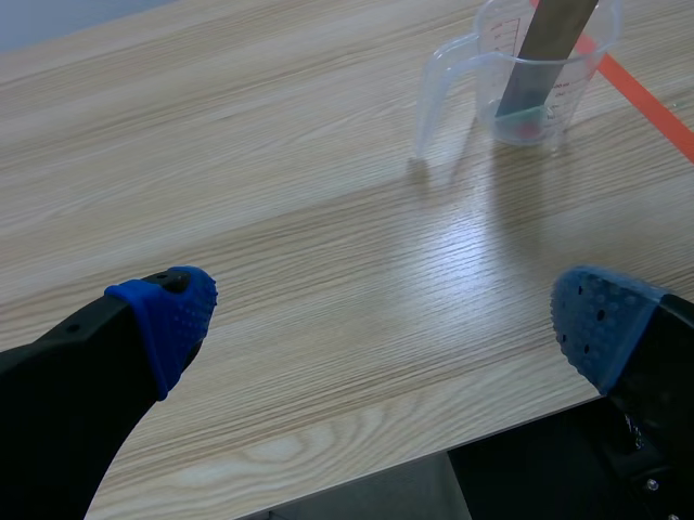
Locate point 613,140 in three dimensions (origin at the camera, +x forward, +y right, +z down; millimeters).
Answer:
(335, 208, -102)

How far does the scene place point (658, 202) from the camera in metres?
0.302

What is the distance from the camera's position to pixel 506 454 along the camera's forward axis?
1.461 ft

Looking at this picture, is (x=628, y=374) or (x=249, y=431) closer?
(x=628, y=374)

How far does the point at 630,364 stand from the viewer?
0.268 feet

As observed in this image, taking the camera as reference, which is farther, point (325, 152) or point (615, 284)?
point (325, 152)

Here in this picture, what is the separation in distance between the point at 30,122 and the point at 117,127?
10.9 centimetres

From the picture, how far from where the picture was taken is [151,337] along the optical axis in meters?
0.088

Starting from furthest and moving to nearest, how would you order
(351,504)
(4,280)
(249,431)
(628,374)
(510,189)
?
(351,504), (4,280), (510,189), (249,431), (628,374)

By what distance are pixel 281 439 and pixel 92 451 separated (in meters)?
0.197

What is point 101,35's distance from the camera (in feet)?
1.724

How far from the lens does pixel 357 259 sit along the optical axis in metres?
0.314

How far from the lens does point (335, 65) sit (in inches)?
16.99

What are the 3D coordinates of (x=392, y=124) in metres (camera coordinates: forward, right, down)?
(0.378, 0.037, -0.129)

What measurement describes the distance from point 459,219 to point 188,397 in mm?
228

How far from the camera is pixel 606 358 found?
0.086 metres
